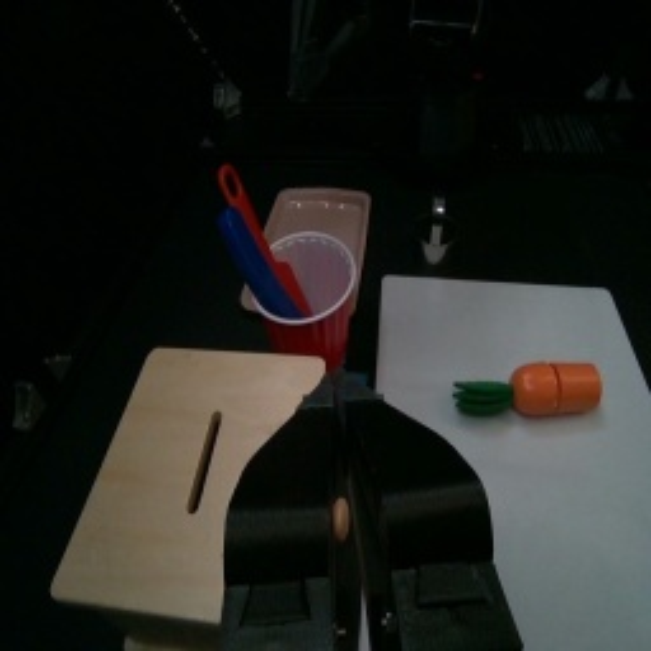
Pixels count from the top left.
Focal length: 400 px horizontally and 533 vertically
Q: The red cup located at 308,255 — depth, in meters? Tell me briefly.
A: Estimated at 0.419 m.
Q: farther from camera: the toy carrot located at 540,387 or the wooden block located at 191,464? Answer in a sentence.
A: That would be the toy carrot.
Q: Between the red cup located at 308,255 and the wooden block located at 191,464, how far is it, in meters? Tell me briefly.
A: Around 0.212 m.
